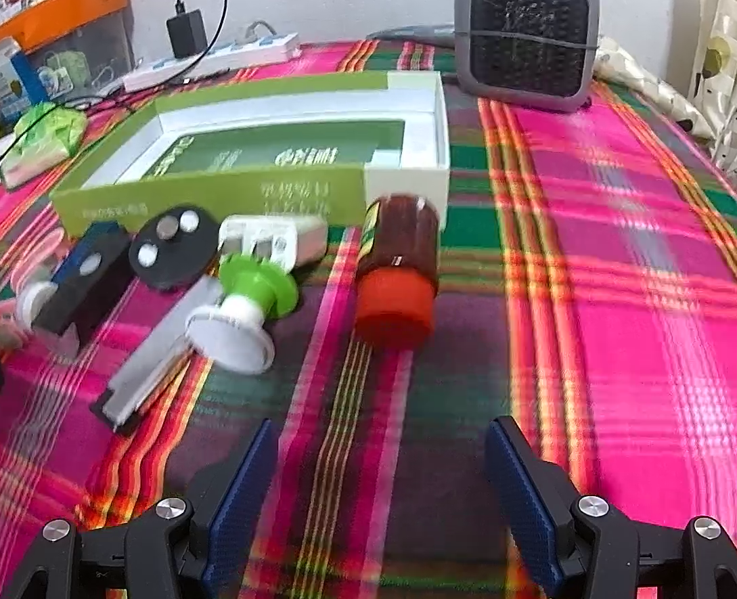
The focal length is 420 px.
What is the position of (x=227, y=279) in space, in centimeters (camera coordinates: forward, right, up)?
(15.1, -5.3, 0.8)

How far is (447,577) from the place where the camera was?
3.79 inches

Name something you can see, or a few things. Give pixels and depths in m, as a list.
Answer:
- open green box [273, 150]: 0.264 m
- green-and-white knob [246, 313]: 0.139 m
- power strip [215, 59]: 0.446 m
- black disc [174, 255]: 0.179 m
- grey heater [526, 42]: 0.262 m
- red lid [398, 279]: 0.139 m

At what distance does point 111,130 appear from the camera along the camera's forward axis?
36.7 cm

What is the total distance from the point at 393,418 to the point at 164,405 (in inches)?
3.38

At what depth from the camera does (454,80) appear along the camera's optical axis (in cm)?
34.9

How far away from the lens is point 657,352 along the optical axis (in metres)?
0.140

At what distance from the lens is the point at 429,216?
0.158m

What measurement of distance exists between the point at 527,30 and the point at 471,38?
0.150ft

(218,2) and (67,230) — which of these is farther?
(218,2)

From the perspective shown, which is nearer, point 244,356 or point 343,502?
point 343,502

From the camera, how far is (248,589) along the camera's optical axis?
0.315 feet

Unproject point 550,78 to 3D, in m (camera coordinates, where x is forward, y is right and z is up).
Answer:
(0.277, 0.144, 0.179)

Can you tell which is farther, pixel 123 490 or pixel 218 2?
pixel 218 2

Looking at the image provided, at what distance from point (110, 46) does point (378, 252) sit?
0.783 m

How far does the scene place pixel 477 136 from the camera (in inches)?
10.53

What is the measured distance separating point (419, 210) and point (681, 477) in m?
0.140

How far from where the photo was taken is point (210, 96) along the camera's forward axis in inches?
11.52
